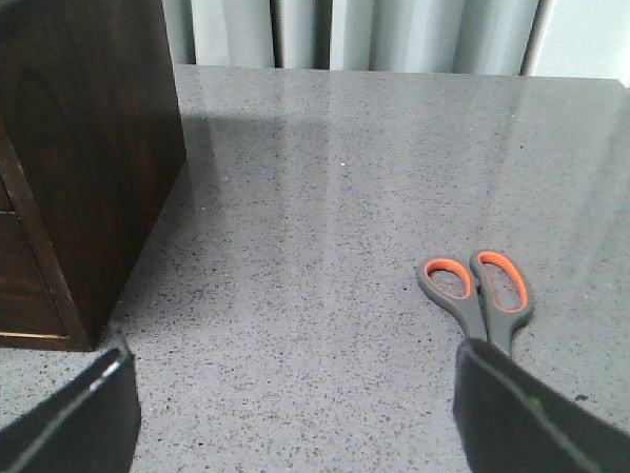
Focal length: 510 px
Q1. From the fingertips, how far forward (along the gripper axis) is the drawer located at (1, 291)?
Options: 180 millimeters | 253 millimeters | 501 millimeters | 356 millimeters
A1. 180 millimeters

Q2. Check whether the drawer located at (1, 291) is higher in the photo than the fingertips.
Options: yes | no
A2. yes

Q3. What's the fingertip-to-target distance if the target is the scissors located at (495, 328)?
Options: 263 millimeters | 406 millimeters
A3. 263 millimeters

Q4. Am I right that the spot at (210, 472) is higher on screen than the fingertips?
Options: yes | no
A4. no

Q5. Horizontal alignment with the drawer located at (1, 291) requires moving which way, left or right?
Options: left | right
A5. left

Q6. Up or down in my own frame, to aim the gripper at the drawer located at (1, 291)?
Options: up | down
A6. down

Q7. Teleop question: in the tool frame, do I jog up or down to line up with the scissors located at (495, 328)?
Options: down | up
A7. down

